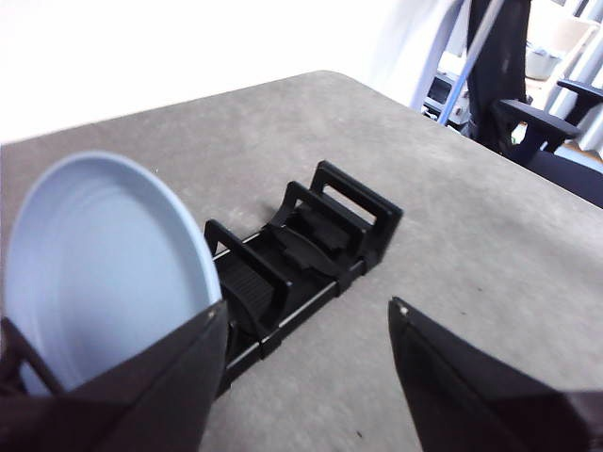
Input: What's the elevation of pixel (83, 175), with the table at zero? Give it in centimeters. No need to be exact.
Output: Its height is 15 centimetres.
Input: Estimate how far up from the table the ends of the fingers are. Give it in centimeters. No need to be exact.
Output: I'd estimate 23 centimetres.
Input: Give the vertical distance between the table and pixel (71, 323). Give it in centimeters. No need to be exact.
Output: Its height is 5 centimetres.
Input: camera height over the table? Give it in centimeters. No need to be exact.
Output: The camera is at 34 centimetres.
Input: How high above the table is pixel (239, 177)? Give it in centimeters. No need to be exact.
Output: Its height is 0 centimetres.
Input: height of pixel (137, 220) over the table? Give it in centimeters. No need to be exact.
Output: It's 14 centimetres up.
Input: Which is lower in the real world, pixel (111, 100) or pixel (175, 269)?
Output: It's pixel (111, 100).
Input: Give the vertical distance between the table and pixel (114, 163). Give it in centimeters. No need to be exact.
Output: Its height is 18 centimetres.
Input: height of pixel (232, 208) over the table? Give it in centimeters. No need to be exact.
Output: Its height is 0 centimetres.
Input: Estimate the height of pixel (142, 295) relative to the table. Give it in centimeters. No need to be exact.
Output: It's 10 centimetres up.
